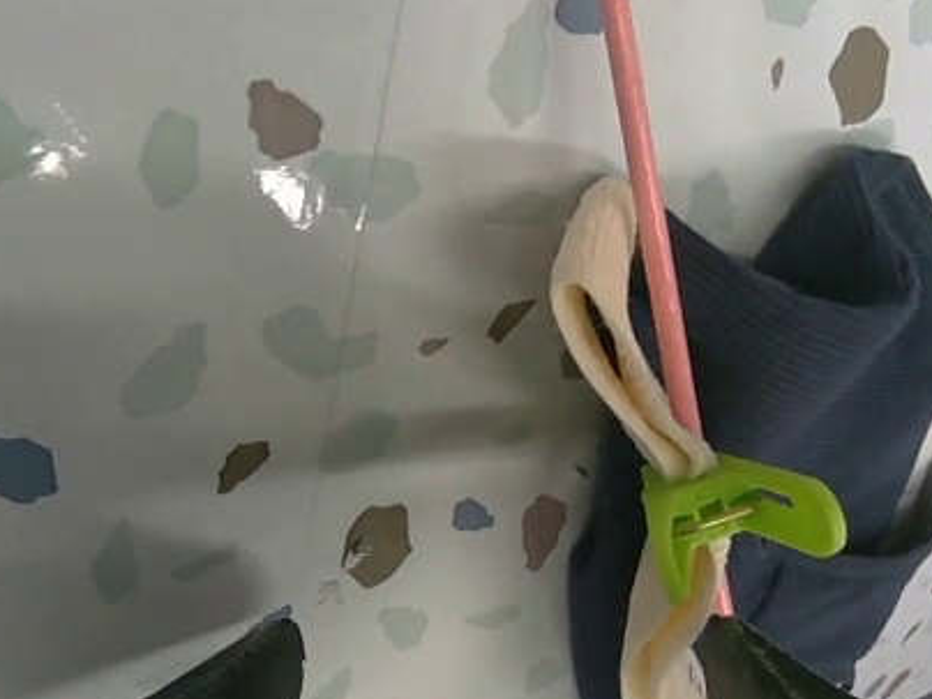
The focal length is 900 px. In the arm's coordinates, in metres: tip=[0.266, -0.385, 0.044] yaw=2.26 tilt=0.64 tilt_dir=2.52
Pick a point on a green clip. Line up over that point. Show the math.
Green clip: at (737, 517)
Spot straight below the gripper: (409, 526)
Error right in the image ≈ 0.033 m
Error up in the image ≈ 0.021 m
Image right, in the arm's axes = (cos(yaw), sin(yaw)) = (cos(2.26), sin(2.26)) = (-0.636, 0.772)
Image up, in the arm's axes = (-sin(yaw), cos(yaw)) = (-0.772, -0.636)
Move = error right · image right + error up · image up = 0.033 · (-0.636, 0.772) + 0.021 · (-0.772, -0.636) = (-0.037, 0.012) m
New position = tip + move = (0.266, -0.385) + (-0.037, 0.012) = (0.229, -0.373) m
Length of the move = √((-0.037)² + 0.012²) = 0.039 m
Already lined up (within 0.02 m)? 0.039 ≥ 0.02, so no
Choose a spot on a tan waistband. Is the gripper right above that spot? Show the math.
Tan waistband: at (610, 361)
Spot straight below the gripper: (409, 526)
Error right in the image ≈ 0.024 m
Error up in the image ≈ 0.041 m
Image right, in the arm's axes = (cos(yaw), sin(yaw)) = (cos(2.26), sin(2.26)) = (-0.636, 0.772)
Image up, in the arm's axes = (-sin(yaw), cos(yaw)) = (-0.772, -0.636)
Move = error right · image right + error up · image up = 0.024 · (-0.636, 0.772) + 0.041 · (-0.772, -0.636) = (-0.047, -0.008) m
New position = tip + move = (0.266, -0.385) + (-0.047, -0.008) = (0.219, -0.393) m
Length of the move = √((-0.047)² + (-0.008)²) = 0.048 m
Lined up (within 0.02 m)? 0.048 ≥ 0.02, so no
